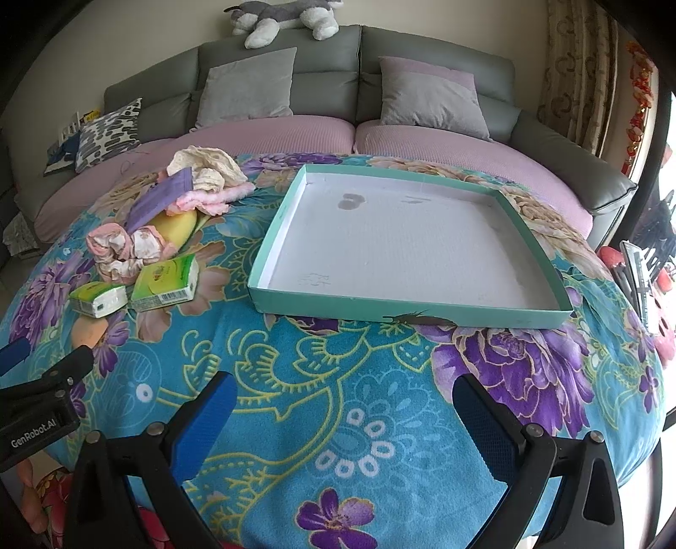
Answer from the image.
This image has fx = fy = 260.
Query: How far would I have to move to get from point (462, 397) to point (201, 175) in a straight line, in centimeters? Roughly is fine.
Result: ~32cm
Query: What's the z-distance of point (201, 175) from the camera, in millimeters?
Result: 249mm.
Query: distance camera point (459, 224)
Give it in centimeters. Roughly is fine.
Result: Estimated at 29cm.
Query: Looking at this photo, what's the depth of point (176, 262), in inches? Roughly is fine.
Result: That's 8in.
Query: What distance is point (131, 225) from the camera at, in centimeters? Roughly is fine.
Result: 20cm from the camera.
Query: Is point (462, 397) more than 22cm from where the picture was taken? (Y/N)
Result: N
